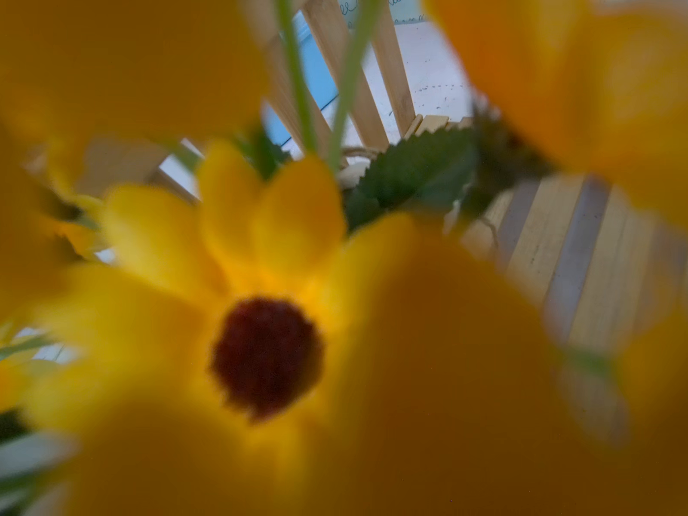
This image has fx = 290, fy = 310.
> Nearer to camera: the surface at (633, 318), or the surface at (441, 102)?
The surface at (633, 318)
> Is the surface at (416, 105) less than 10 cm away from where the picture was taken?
No
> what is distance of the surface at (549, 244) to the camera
Around 13.6 cm
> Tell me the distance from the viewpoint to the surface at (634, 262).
Around 11.7 cm
